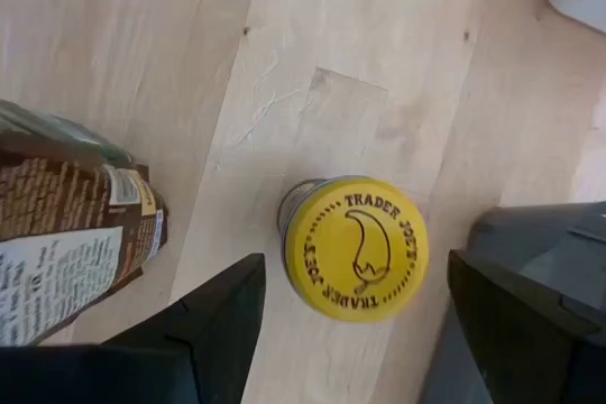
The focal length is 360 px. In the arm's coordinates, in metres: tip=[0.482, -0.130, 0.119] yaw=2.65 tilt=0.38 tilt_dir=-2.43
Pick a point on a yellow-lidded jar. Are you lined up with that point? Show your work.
Yellow-lidded jar: at (356, 249)
Spot straight below the gripper: (346, 260)
Offset right in the picture ≈ 0.003 m
Offset up in the picture ≈ 0.004 m
Picture right, in the arm's axes = (cos(yaw), sin(yaw)) = (cos(2.65), sin(2.65)) = (-0.882, 0.472)
Picture up, in the arm's axes = (-sin(yaw), cos(yaw)) = (-0.472, -0.882)
Move = offset right × picture right + offset up × picture up = 0.003 × (-0.882, 0.472) + 0.004 × (-0.472, -0.882) = (-0.005, -0.002) m
New position = tip + move = (0.482, -0.130) + (-0.005, -0.002) = (0.477, -0.132) m
Length of the move = √((-0.005)² + (-0.002)²) = 0.005 m
Lined up (within 0.02 m)? 0.005 < 0.02, so yes
